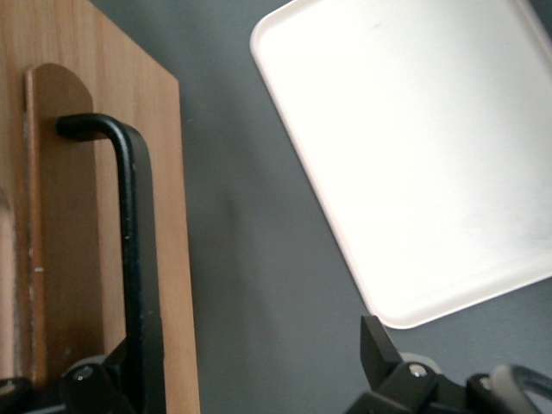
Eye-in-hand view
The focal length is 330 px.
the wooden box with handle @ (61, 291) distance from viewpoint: 13 centimeters.
